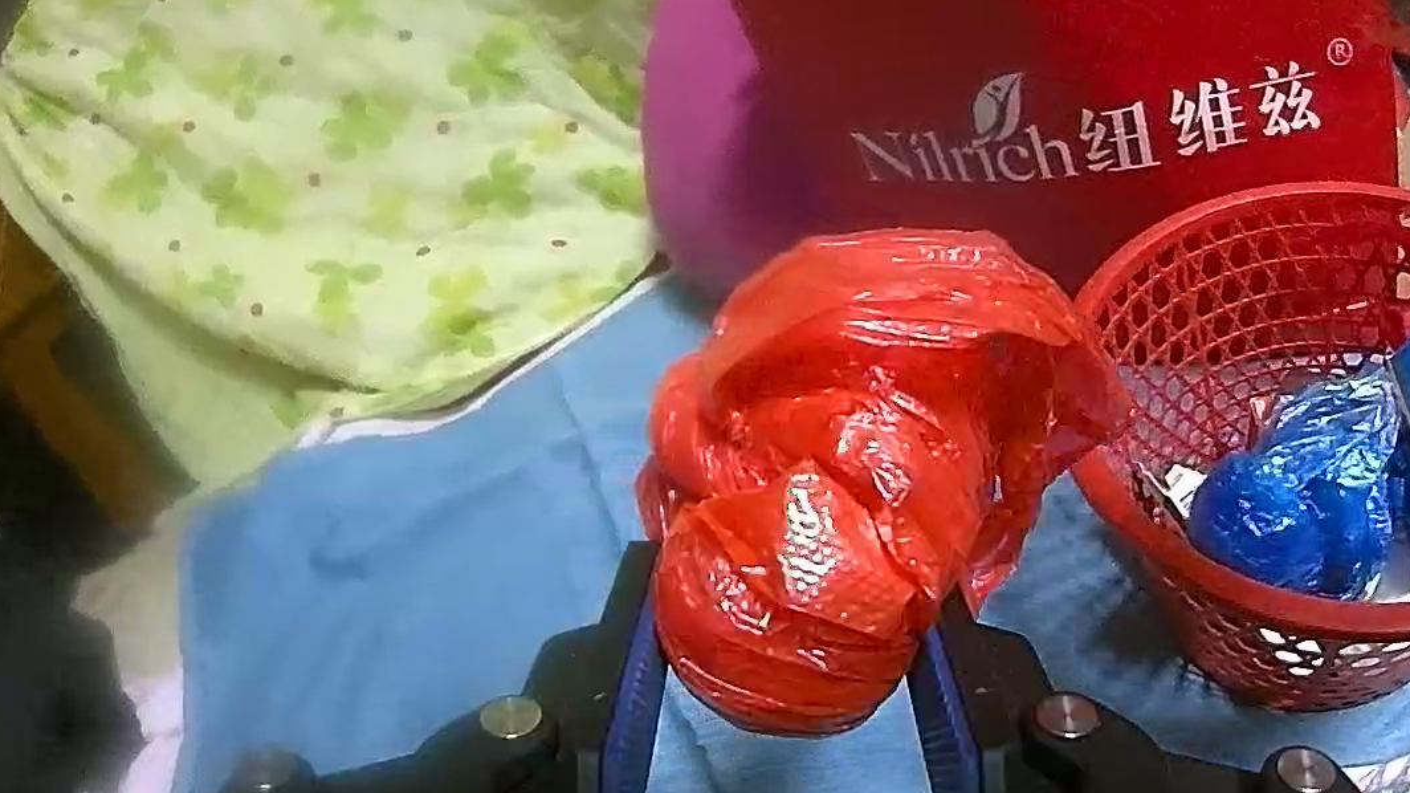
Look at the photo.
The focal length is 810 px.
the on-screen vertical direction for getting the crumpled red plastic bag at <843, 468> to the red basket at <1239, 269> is up
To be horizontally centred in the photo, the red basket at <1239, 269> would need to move left.
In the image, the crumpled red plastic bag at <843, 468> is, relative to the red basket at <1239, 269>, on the left.
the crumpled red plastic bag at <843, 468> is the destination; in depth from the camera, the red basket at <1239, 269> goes closer
